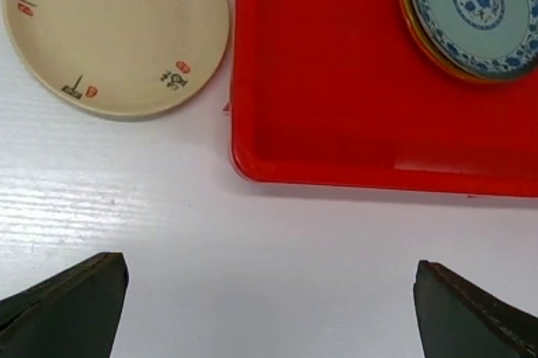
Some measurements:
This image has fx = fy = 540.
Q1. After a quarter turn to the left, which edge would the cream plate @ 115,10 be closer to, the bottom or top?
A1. bottom

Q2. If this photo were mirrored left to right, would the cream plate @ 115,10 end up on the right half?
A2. yes

